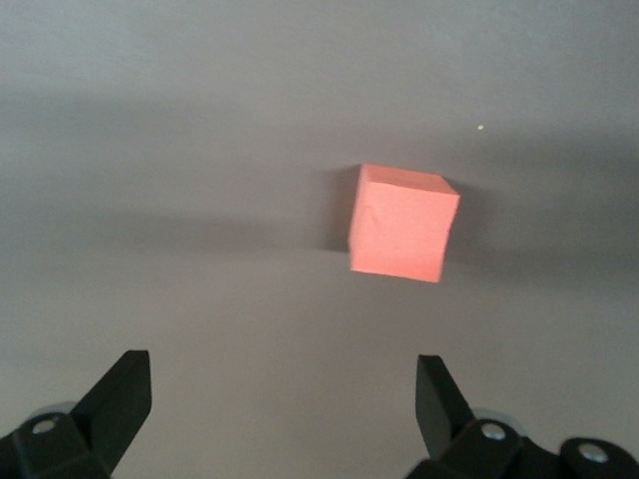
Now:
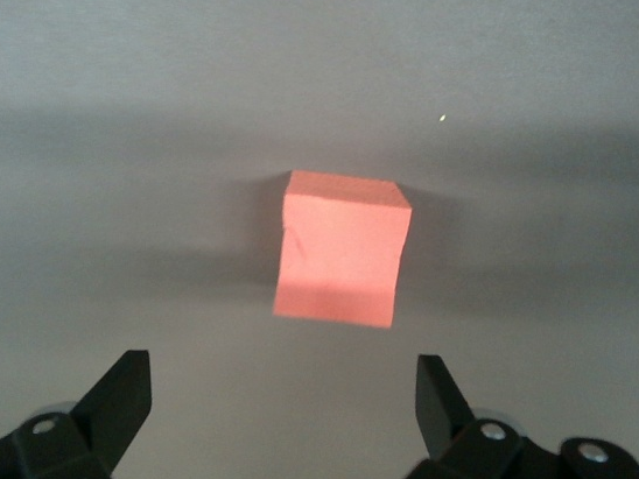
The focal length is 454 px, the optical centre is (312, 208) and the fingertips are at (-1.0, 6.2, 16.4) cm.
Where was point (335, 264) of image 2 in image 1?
[401, 235]
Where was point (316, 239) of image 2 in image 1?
[388, 216]
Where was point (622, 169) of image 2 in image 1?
[619, 172]
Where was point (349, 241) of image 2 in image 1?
[412, 218]
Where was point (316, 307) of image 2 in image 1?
[385, 266]
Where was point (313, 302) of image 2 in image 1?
[383, 262]
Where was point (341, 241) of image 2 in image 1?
[406, 218]
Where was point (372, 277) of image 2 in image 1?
[427, 246]
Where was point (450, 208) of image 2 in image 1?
[483, 197]
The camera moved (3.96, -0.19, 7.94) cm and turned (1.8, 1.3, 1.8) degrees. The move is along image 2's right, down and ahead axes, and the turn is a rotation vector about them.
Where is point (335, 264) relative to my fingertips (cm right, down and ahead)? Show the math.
Match in image 1: (401, 235)
Lens distortion: small
Corrected for the turn = (401, 235) rotated by (-1.8, -1.3, -1.8) degrees = (392, 247)
Parallax in x = 392 − 335 = 57 px
Pixels from centre = 392 − 312 = 80 px
Depth = (focal length × move right − pixels from centre × move ahead) ÷ parallax = (454 × 3.96 − 80 × 7.94) ÷ 57 = (1797.84 − 635.2) ÷ 57 = 1162.64 ÷ 57 = 20.4 cm
Right of the camera = (x − centre x) × depth ÷ focal length = (335 − 312) × 20.4 ÷ 454 = 1.0 cm
Down from the camera = (y − centre y) × depth ÷ focal length = (264 − 208) × 20.4 ÷ 454 = 2.5 cm
Offset = (right, down, depth) − fingertips = (1.0, 2.5, 20.4) − (-1.0, 6.2, 16.4) = (2.0, -3.7, 4.0) cm
Between the fingers? no
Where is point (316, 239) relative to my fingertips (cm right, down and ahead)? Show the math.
Match in image 1: (388, 216)
Lens distortion: small
Corrected for the turn = (388, 216) rotated by (-1.8, -1.3, -1.8) degrees = (378, 228)
Parallax in x = 378 − 316 = 62 px
Pixels from centre = 378 − 312 = 66 px
Depth = (focal length × move right − pixels from centre × move ahead) ÷ parallax = (454 × 3.96 − 66 × 7.94) ÷ 62 = (1797.84 − 524.04) ÷ 62 = 1273.8 ÷ 62 = 20.5 cm
Right of the camera = (x − centre x) × depth ÷ focal length = (316 − 312) × 20.5 ÷ 454 = 0.2 cm
Down from the camera = (y − centre y) × depth ÷ focal length = (239 − 208) × 20.5 ÷ 454 = 1.4 cm
Offset = (right, down, depth) − fingertips = (0.2, 1.4, 20.5) − (-1.0, 6.2, 16.4) = (1.2, -4.8, 4.1) cm
Between the fingers? no
